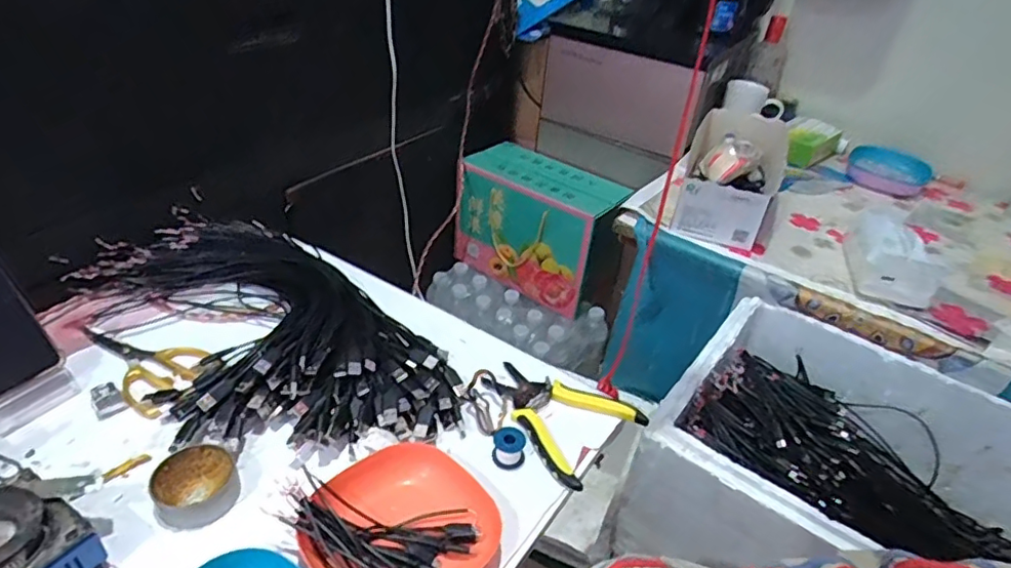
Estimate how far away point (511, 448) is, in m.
0.54
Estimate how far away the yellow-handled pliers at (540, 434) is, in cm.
60.1
